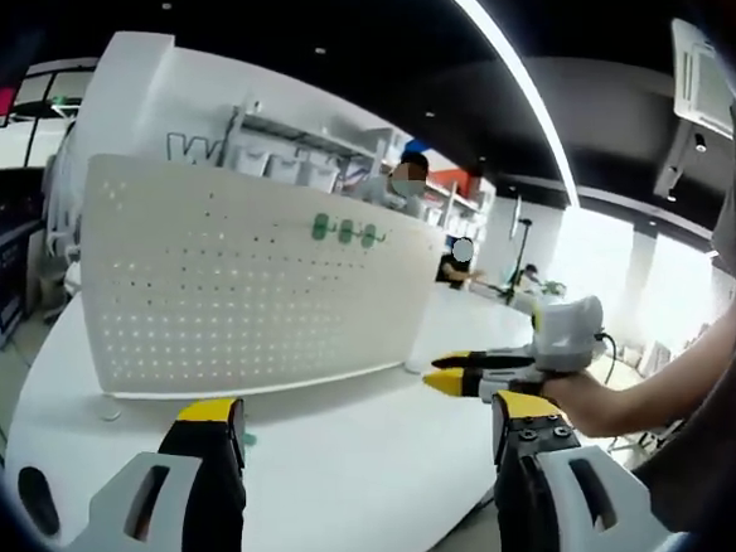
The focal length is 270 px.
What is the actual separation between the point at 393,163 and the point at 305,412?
3.007 metres

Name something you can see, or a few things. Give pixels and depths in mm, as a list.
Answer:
- white table (348, 470): 316 mm
- white pegboard plate (247, 294): 378 mm

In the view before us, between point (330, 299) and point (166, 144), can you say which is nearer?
point (330, 299)

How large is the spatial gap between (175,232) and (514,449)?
0.389 metres

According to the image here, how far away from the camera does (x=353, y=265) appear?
19.28 inches

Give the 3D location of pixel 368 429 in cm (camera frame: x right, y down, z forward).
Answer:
(0.2, 27.2, 42.1)

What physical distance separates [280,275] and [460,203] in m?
4.234

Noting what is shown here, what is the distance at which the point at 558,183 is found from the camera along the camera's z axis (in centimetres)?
392.3

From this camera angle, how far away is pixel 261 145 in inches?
94.69

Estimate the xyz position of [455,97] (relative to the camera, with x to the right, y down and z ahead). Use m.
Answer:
(1.004, -2.026, 2.441)

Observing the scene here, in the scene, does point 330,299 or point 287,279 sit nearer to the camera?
point 287,279

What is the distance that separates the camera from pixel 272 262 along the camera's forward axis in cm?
38.9

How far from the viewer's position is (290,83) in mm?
2330

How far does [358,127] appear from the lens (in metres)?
3.061

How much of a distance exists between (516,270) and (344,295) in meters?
2.178

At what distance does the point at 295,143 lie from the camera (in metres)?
2.618

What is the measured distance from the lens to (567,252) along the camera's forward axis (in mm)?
4246

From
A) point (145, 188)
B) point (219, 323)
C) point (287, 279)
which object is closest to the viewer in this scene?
point (145, 188)
